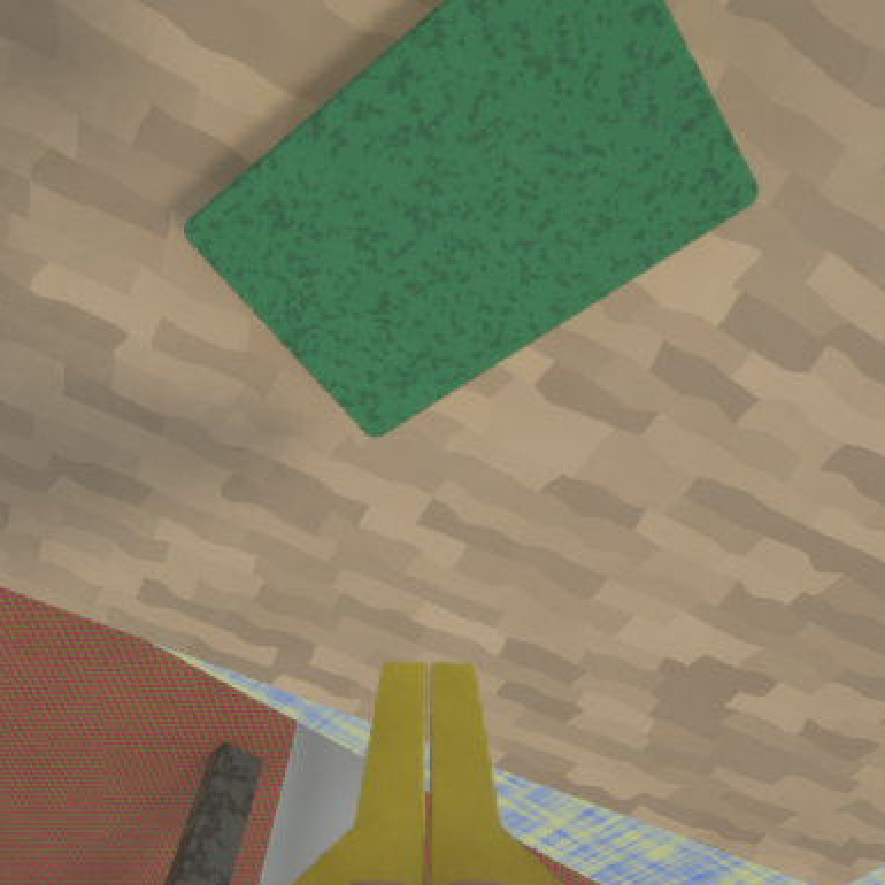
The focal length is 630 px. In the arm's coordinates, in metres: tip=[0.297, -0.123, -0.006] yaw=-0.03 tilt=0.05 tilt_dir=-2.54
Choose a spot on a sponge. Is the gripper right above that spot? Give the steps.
Sponge: pixel (483, 173)
Going straight down, the gripper lands at: (441, 409)
Offset right in the picture ≈ 0.009 m
Offset up in the picture ≈ 0.073 m
Picture right, in the arm's axes = (cos(yaw), sin(yaw)) = (cos(-0.03), sin(-0.03)) = (1.000, -0.030)
Picture up, in the arm's axes = (-sin(yaw), cos(yaw)) = (0.030, 1.000)
Move = offset right × picture right + offset up × picture up = 0.009 × (1.000, -0.030) + 0.073 × (0.030, 1.000) = (0.011, 0.073) m
Target = tip + move = (0.297, -0.123) + (0.011, 0.073) = (0.308, -0.050) m
Length of the move = √(0.011² + 0.073²) = 0.074 m
Lined up (within 0.02 m)? 0.074 ≥ 0.02, so no
